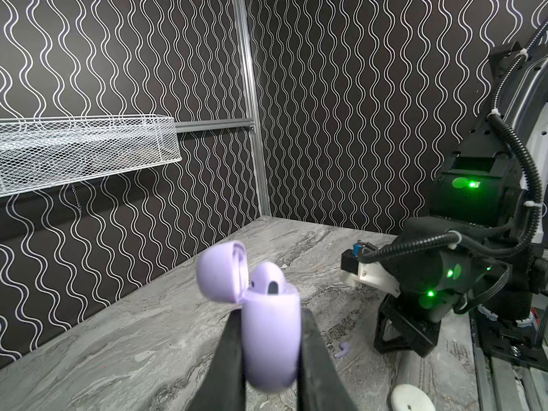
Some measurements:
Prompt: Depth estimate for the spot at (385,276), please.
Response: 33.7 cm.

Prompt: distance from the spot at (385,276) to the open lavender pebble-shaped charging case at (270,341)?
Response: 31.6 cm.

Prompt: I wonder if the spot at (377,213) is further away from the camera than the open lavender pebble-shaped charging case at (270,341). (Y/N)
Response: Y.

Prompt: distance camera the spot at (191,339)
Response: 46.3 cm.

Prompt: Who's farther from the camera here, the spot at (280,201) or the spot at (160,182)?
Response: The spot at (280,201).

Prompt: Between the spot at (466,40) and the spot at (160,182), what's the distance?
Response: 89.2 cm.

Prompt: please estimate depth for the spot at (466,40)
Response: 53.1 cm.

